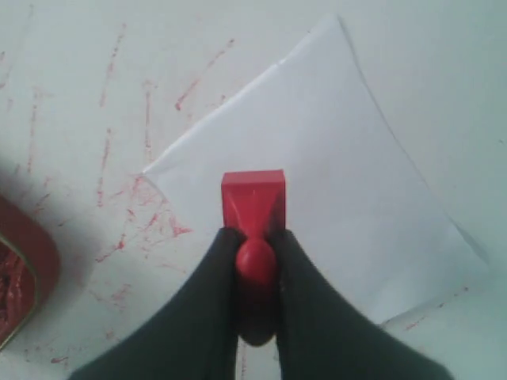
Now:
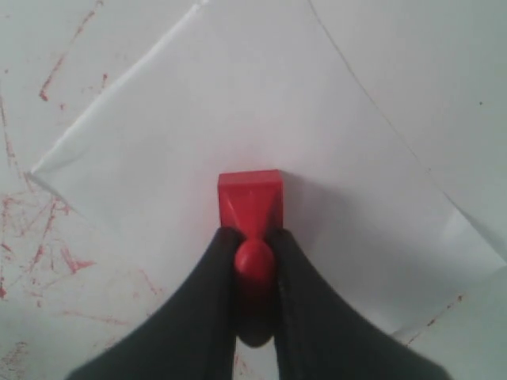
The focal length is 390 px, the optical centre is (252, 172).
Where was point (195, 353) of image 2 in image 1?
on the gripper
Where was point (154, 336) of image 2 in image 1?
on the gripper
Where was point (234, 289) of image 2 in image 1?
on the gripper
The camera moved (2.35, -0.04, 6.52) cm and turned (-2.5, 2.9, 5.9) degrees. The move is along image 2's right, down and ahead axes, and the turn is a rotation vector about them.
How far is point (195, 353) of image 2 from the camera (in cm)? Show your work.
Match in image 1: it moves with the camera, so can't triangulate
Estimated depth ≈ 6.5 cm
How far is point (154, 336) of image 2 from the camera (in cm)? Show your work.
Match in image 1: it moves with the camera, so can't triangulate
Estimated depth ≈ 7.0 cm
